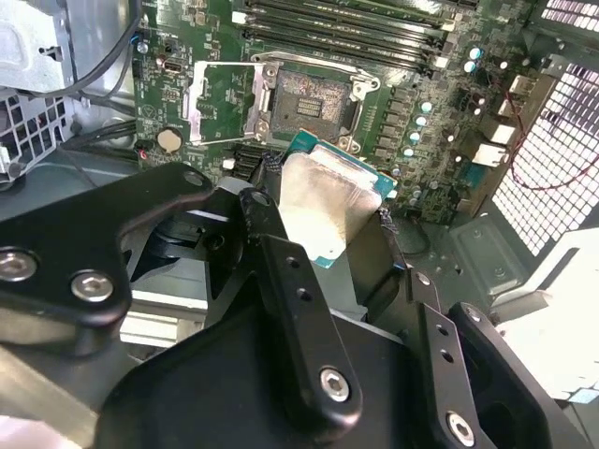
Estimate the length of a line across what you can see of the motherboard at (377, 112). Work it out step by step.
Real span ≈ 30.4 cm
Edges: (138, 112), (513, 112)
Span in the image = 513 - 138 = 375 px
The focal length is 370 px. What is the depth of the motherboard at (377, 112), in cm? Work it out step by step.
Depth = focal length * real span / span in the image = 370 * 30.4 / 375 = 30.0 cm
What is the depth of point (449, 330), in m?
0.094
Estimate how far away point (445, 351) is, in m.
0.085
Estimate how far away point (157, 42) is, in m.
0.280
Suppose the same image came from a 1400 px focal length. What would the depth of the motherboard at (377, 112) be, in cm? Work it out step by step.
Depth = focal length * real span / span in the image = 1400 * 30.4 / 375 = 113.5 cm
